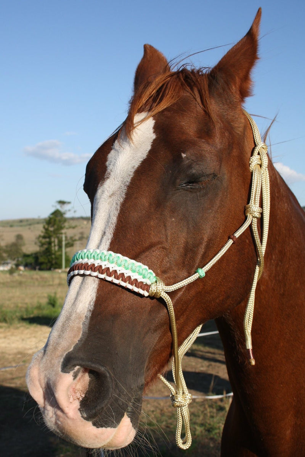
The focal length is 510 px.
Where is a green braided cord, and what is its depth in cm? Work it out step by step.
Pixel: (115, 261)
Edge pixels: (77, 252), (154, 275)
Apparent size = √((154 − 77)² + (275 − 252)²) = 80 px
True size ≈ 13.0 cm
Depth = focal length × true size ÷ apparent size = 510 × 13.0 ÷ 80 = 82.9 cm
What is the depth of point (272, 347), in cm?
100.7
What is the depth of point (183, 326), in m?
0.919
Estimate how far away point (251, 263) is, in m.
0.964
